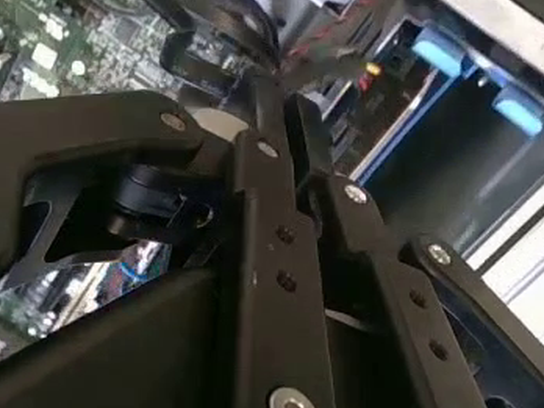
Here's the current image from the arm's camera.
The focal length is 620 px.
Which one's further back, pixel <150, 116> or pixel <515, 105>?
pixel <515, 105>

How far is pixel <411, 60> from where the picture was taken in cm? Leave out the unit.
20.5

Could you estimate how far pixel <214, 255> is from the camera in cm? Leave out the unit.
9.8

